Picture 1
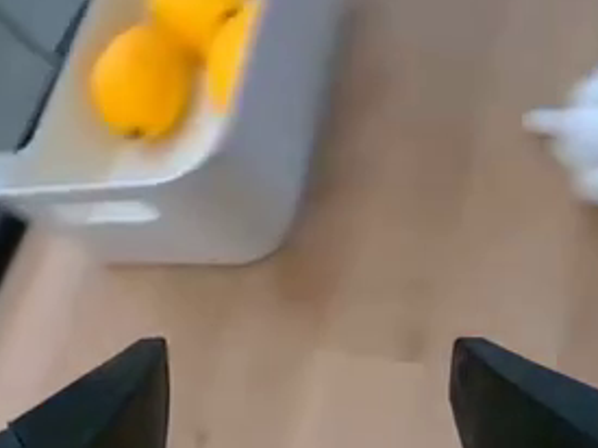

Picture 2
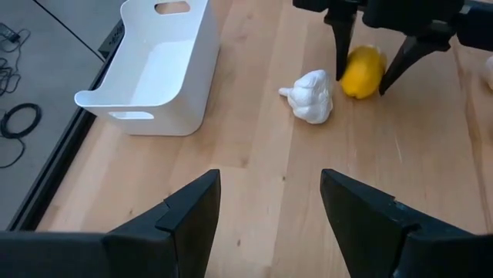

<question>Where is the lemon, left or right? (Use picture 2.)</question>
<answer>right</answer>
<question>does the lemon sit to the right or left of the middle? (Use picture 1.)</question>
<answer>left</answer>
